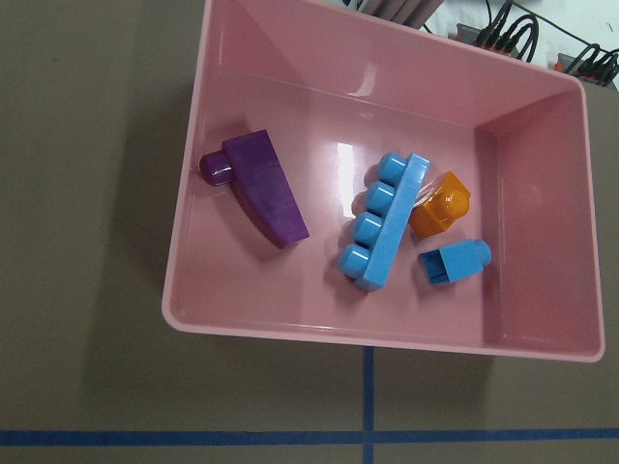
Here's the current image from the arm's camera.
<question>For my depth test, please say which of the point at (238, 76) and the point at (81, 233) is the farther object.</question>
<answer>point at (238, 76)</answer>
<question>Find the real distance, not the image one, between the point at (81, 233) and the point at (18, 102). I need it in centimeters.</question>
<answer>11</answer>
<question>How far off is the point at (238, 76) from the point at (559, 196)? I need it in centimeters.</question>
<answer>30</answer>
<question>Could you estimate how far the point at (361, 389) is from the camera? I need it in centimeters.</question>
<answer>38</answer>
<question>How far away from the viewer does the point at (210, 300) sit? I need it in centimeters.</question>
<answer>35</answer>
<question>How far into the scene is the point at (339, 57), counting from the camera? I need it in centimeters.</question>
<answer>38</answer>
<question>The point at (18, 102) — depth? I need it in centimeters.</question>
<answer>34</answer>
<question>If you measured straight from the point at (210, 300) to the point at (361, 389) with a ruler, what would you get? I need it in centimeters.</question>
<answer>15</answer>
